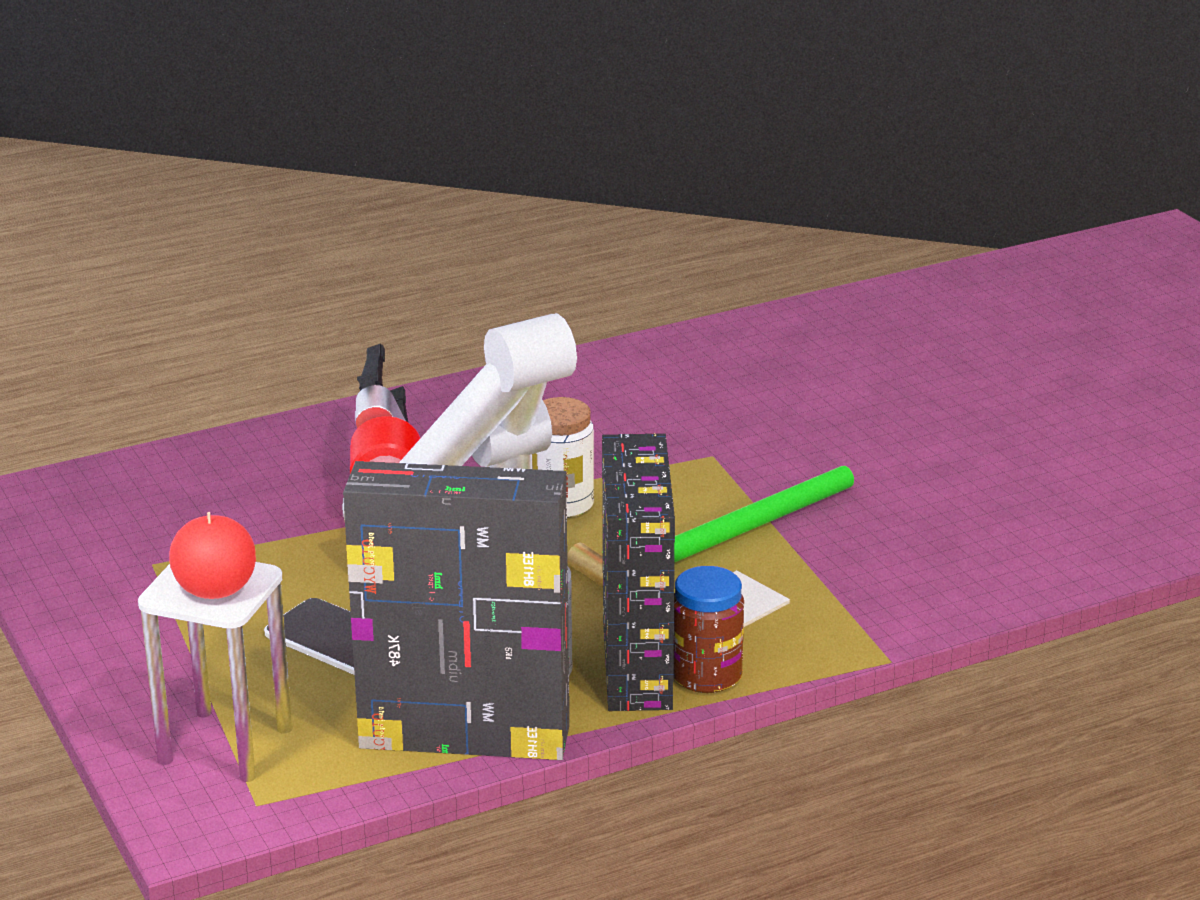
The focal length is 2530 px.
* **the hammer located at column 731, row 521 ↔ the box located at column 638, row 571 distance:** 1.1ft
* **greater camera distance (the hammer located at column 731, row 521, pixel column 39, row 212):** Pixel column 39, row 212
* **estimated depth of the box located at column 638, row 571:** 7.5ft
